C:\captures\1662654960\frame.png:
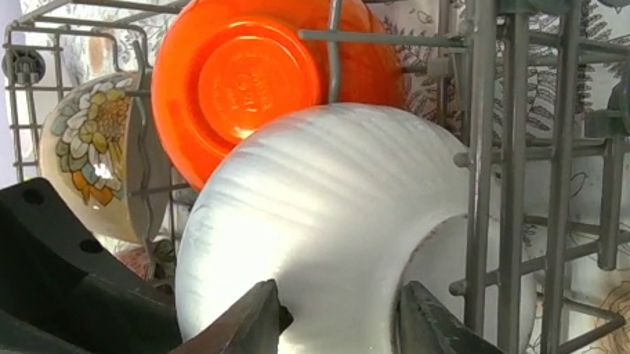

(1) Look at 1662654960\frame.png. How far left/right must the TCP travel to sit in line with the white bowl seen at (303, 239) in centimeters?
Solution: Roughly 0.9 centimetres left.
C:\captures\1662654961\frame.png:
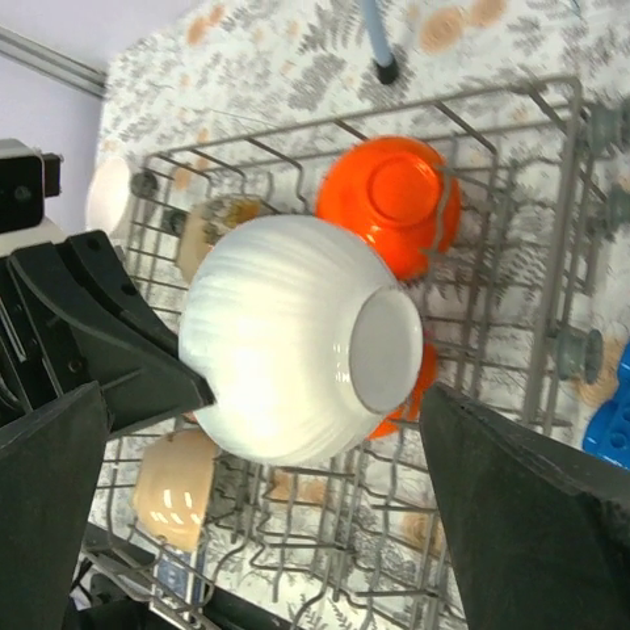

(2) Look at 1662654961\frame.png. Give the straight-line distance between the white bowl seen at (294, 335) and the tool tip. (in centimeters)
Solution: Distance is 6.9 centimetres.
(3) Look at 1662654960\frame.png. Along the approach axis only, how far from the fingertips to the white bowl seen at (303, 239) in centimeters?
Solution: Roughly 1.5 centimetres.
